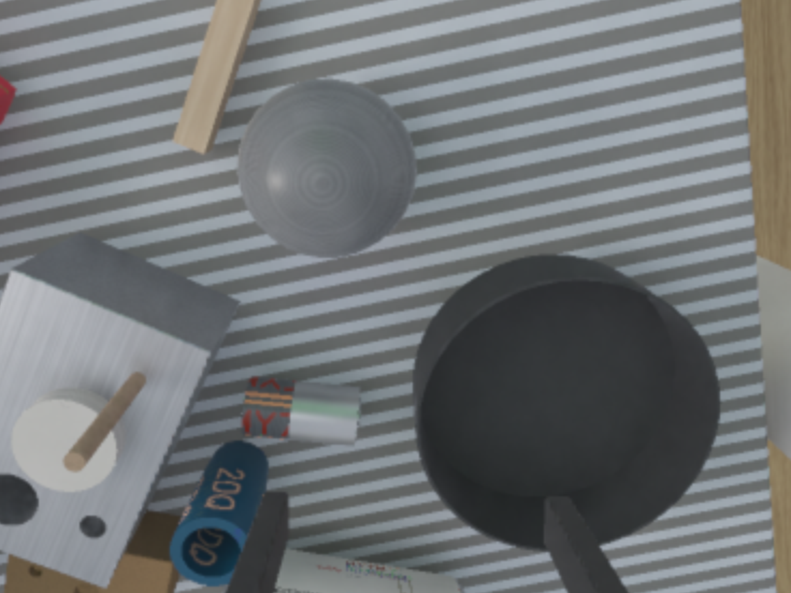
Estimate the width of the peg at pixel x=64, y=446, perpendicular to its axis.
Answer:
~3.8 cm
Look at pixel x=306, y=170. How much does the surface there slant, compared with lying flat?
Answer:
~11°
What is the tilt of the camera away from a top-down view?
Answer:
~19°
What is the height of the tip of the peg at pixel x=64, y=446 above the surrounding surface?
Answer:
~0.9 cm
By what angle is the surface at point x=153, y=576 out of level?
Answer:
~0°
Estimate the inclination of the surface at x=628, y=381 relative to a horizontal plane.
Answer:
~0°
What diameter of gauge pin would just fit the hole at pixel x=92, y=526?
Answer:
~1.1 cm
